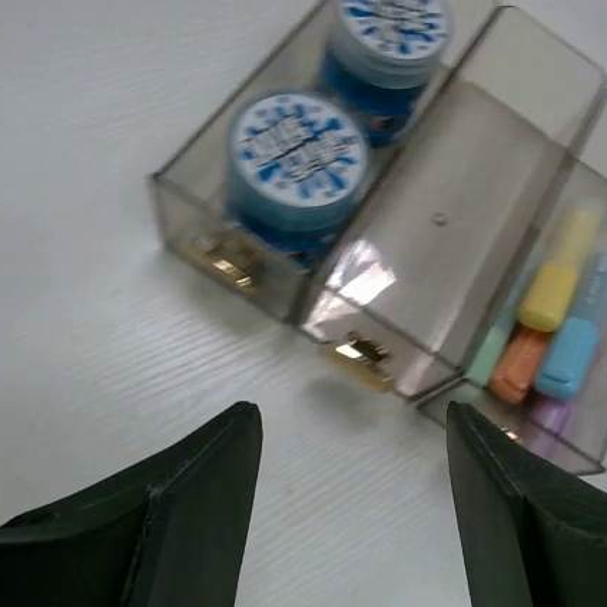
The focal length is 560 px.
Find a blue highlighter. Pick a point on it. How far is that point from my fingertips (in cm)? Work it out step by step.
Where the fingertips would meet: at (352, 412), depth ≈ 14.9 cm
Blue highlighter: at (563, 372), depth ≈ 29.3 cm
Ahead = object depth - fingertip depth = 29.3 - 14.9 = 14.4 cm
Right of the fingertips ≈ 10.5 cm
Down from the fingertips ≈ -0.5 cm
Total distance = √(ahead² + right² + down²) = √(14.4² + 10.5² + (-0.5)²) = 17.8 cm
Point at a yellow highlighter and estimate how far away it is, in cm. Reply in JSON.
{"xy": [544, 307], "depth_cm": 30.5}
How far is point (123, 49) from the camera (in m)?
0.319
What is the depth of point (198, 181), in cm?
26.0
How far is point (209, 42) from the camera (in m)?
0.336
